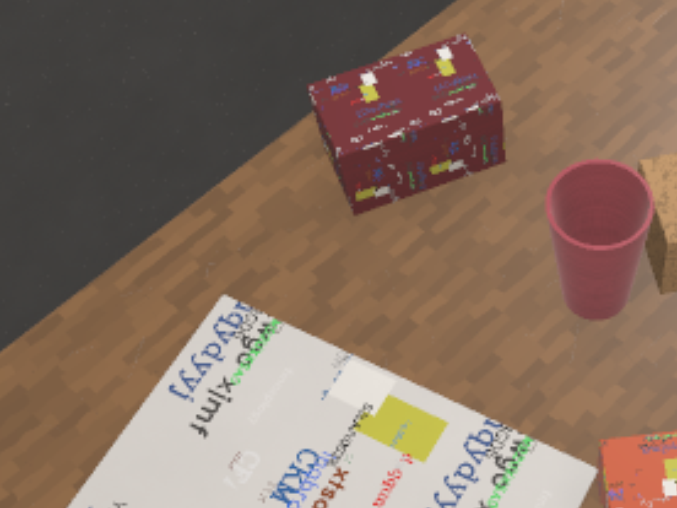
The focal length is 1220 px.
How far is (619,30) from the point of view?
3.218ft

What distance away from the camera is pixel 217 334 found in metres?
0.889

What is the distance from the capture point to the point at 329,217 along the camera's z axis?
927 mm

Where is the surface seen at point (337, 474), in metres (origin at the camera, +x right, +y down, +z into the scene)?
(-0.001, 0.146, 0.818)

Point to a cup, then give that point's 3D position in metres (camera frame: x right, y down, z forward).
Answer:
(599, 217), at (0.176, -0.026, 0.826)

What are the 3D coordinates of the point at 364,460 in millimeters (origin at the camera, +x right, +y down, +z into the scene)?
(16, 137, 820)

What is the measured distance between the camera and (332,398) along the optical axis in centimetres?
84.8

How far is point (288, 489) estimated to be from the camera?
81.8 centimetres

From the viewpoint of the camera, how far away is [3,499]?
33.42 inches

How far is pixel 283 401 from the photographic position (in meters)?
0.853

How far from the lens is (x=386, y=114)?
2.874ft
